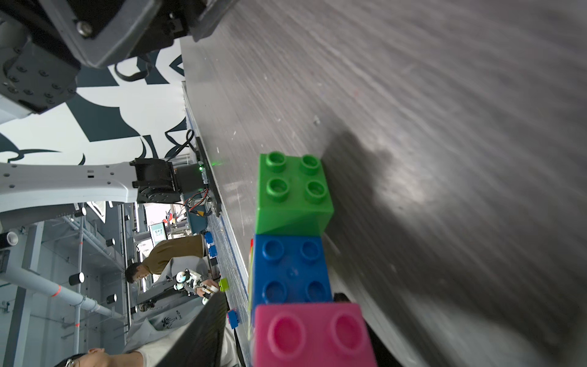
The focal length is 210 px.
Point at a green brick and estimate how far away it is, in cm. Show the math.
Pixel: (294, 202)
Opposite edges: (293, 235), (297, 157)
Size in the image = √((297 − 293)² + (235 − 157)²) = 78 px
Actual size ≈ 3.4 cm
Depth = focal length × actual size / size in the image = 210 × 3.4 / 78 = 9.2 cm
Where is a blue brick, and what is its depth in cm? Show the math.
Pixel: (290, 273)
Opposite edges: (252, 275), (327, 276)
Size in the image = √((327 − 252)² + (276 − 275)²) = 75 px
Actual size ≈ 3.0 cm
Depth = focal length × actual size / size in the image = 210 × 3.0 / 75 = 8.4 cm
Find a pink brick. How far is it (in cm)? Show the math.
Pixel: (321, 337)
Opposite edges: (254, 334), (367, 334)
Size in the image = 367 − 254 = 113 px
Actual size ≈ 3.0 cm
Depth = focal length × actual size / size in the image = 210 × 3.0 / 113 = 5.6 cm
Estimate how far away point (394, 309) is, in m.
0.086
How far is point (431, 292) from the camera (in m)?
0.070
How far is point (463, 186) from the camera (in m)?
0.054
